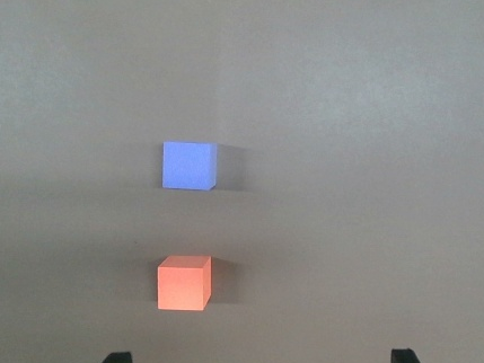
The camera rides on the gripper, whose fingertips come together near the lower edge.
[request] For the next grasp on the sky-blue block @ (190, 162), shift left or shift right? Tell me briefly.
[reply] Hmm, left.
[request] Moving forward 20 centimeters along where it's aimed, does the hand stay short of the sky-blue block @ (190, 162)?
[reply] yes
[request] To aim straight at the sky-blue block @ (190, 162), how far up or down in the gripper frame should the gripper travel? Tell me briefly.
[reply] Offset is 5.9 centimeters up.
[request] What about the orange block @ (184, 275), within 110 centimeters of the jaw tips?
[reply] yes
